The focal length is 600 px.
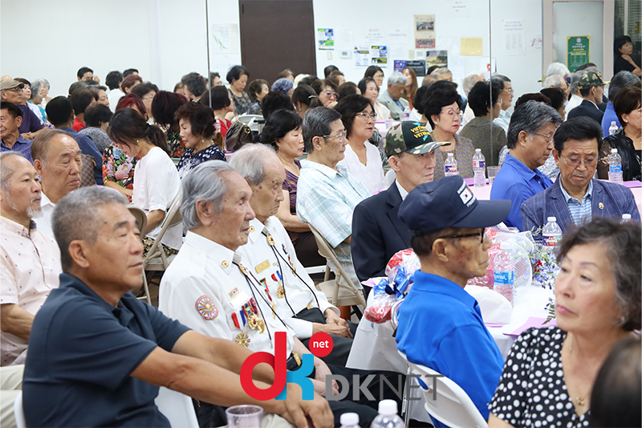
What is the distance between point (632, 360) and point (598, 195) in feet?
8.25

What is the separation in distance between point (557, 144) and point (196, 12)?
22.7 ft

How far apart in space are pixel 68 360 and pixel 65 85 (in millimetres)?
10712

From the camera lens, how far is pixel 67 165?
373 centimetres

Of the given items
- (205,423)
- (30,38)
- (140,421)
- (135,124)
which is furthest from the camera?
(30,38)

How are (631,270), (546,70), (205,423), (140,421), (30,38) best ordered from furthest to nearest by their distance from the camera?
(30,38), (546,70), (205,423), (140,421), (631,270)

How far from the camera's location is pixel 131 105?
6.40 m

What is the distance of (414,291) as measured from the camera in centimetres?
191

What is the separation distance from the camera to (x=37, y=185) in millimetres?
2887

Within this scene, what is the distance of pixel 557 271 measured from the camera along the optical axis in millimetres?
2643

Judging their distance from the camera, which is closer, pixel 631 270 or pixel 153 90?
pixel 631 270

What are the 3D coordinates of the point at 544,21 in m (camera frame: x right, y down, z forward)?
(2.87, -2.48, 7.75)

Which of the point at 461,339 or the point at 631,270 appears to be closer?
the point at 631,270

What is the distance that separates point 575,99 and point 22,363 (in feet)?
23.3

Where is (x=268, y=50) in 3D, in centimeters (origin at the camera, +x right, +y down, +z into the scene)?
(-99, -309, 1137)

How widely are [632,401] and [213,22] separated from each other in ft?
32.5

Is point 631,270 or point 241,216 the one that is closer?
point 631,270

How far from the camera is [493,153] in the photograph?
21.0 ft

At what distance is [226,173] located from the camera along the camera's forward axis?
2381 mm

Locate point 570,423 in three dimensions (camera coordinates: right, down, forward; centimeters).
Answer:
(59, 50, 142)

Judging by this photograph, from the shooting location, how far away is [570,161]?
10.6ft

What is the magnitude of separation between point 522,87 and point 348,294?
4867 millimetres

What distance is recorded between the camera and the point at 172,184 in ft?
15.4
